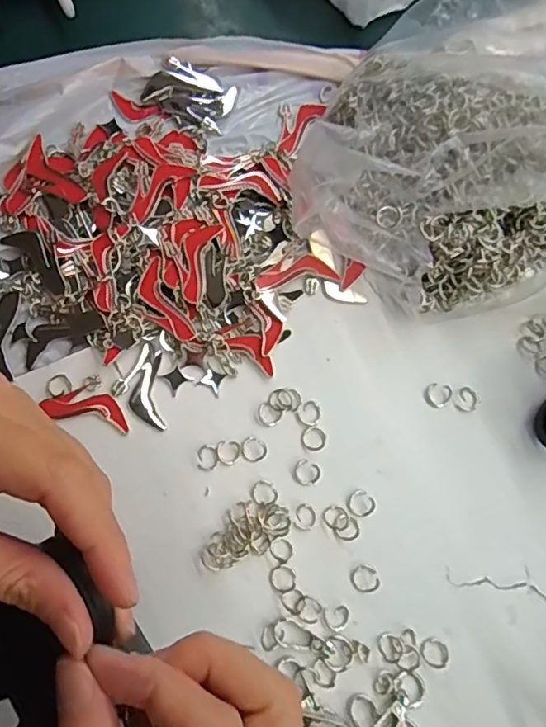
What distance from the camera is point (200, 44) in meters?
0.326

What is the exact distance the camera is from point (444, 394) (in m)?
0.318

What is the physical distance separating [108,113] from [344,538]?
0.268m

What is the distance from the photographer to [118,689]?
0.157m

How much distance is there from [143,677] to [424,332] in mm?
230

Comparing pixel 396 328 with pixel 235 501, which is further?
pixel 396 328

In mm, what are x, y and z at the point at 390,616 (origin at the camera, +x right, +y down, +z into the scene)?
(54, 122, 294)

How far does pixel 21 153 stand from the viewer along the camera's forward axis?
0.959ft

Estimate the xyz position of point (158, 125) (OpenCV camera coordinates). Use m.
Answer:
(-0.067, -0.137, 0.315)

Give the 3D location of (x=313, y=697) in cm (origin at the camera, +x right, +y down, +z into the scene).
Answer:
(1.6, 15.5, 27.6)

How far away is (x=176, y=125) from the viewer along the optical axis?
1.044 feet

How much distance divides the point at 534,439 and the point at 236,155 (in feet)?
0.727

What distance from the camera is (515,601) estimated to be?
30.8 cm

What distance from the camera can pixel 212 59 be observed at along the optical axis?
0.327 metres

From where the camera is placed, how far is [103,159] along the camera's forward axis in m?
0.302

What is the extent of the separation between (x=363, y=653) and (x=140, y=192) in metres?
0.258

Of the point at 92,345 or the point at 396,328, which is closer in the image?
the point at 92,345

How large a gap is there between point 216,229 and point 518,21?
0.758 ft

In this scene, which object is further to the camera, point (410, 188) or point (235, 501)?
point (410, 188)

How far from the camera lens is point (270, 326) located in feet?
0.996
